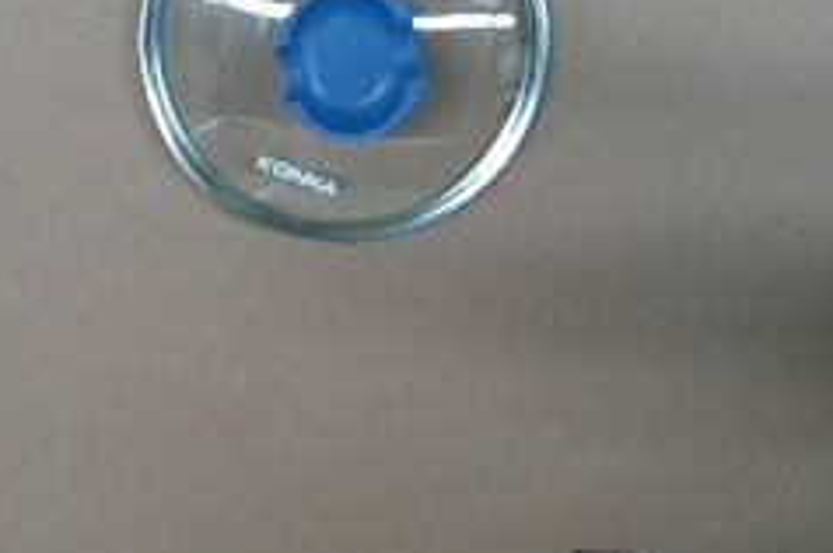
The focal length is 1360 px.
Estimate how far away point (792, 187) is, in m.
0.590
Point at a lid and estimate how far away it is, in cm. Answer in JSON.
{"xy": [341, 40], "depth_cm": 52.7}
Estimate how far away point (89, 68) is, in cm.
58.2
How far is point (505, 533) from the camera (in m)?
0.616
